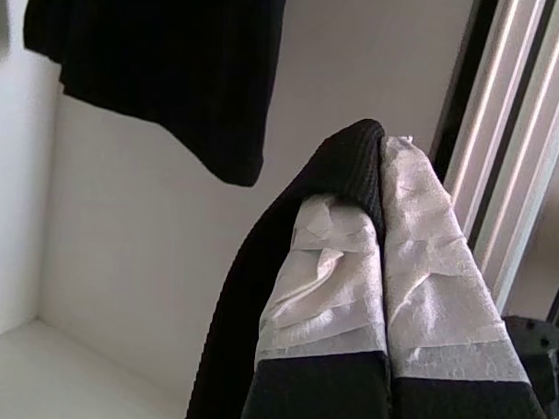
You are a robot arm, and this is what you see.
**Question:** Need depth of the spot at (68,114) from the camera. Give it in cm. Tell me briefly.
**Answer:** About 75.2cm.

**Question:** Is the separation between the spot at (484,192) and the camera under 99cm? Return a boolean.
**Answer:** True

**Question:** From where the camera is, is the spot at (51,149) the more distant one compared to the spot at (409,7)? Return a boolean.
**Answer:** True

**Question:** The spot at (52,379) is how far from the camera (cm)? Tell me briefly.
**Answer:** 75.9cm from the camera.

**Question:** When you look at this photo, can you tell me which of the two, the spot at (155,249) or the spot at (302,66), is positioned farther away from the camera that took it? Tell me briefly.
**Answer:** That's the spot at (155,249).

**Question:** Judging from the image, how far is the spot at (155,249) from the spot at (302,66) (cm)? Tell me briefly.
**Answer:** approx 29.6cm

